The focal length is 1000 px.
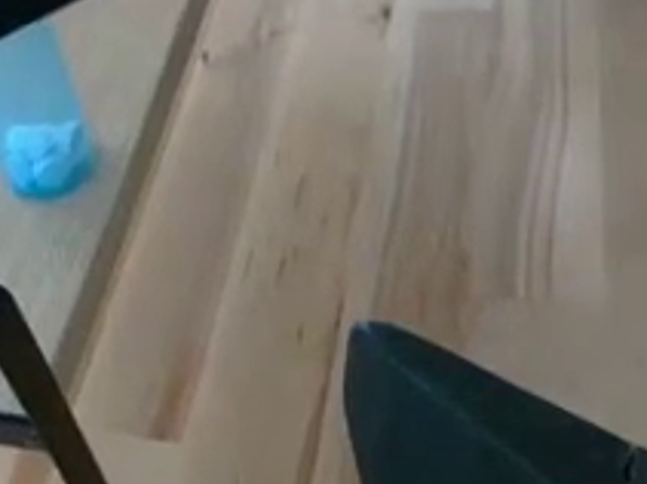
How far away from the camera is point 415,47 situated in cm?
46.2

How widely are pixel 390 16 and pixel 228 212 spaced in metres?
0.14

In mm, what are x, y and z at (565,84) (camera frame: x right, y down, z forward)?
(96, -65, 436)

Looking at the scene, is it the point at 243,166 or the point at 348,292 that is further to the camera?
the point at 243,166

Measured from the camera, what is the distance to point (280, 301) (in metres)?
0.38

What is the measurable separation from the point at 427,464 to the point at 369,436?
0.01 meters

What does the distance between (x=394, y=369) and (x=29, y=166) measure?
5.60 inches

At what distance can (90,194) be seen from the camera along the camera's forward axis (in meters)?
0.22

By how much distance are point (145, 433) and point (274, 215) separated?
0.11m

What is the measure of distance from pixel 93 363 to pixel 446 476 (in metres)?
0.29

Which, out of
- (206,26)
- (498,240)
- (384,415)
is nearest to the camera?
(384,415)

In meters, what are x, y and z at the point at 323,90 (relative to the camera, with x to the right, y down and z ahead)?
(-0.001, -0.068, 0.451)

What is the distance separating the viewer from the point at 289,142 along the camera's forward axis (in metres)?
0.43

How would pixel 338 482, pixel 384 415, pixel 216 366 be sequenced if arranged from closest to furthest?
1. pixel 384 415
2. pixel 338 482
3. pixel 216 366

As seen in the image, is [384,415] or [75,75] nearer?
[384,415]

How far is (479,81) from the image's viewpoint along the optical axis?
44.4 centimetres

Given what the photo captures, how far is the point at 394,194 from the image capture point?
40.6 centimetres

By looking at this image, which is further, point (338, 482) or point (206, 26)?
point (206, 26)

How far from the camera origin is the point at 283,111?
0.44 meters

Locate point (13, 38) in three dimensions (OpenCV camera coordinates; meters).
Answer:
(-0.063, -0.042, 0.195)

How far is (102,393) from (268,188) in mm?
112

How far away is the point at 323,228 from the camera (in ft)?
1.30

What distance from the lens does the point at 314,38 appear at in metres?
0.47
